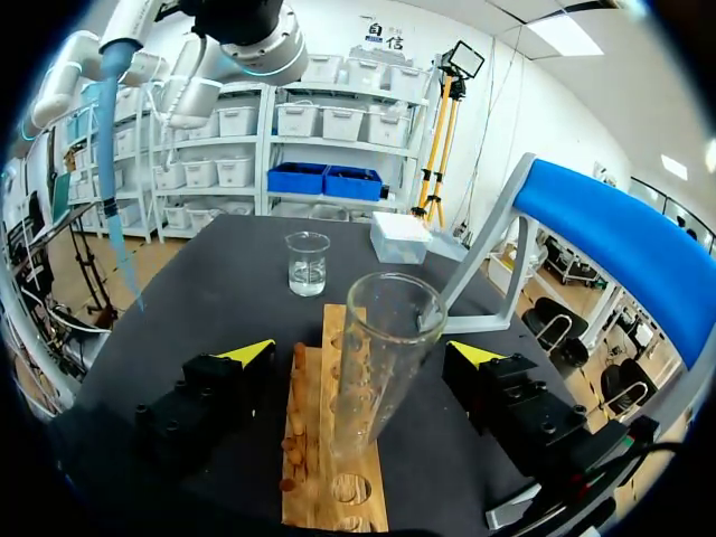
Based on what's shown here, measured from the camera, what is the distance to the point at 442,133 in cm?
190.5

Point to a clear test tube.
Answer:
(375, 370)

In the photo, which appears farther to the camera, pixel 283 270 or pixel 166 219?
pixel 166 219

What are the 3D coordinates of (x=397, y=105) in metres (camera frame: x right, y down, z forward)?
(0.223, -0.994, 1.262)

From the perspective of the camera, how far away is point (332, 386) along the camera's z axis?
148 mm

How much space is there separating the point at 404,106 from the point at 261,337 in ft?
5.044

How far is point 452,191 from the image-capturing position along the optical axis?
2.321 meters

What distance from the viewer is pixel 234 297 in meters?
0.325

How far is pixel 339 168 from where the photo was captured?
2.035m

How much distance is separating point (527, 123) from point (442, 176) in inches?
62.72

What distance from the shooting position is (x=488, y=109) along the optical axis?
1.853m

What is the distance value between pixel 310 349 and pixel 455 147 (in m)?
2.443

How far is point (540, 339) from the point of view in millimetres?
838

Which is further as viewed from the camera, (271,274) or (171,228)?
(171,228)

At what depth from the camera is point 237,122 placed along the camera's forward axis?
1370 mm

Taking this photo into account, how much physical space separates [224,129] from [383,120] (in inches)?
47.78

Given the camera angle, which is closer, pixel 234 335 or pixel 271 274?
pixel 234 335

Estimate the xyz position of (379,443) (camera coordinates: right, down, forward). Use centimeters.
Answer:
(1.6, 17.4, 17.6)
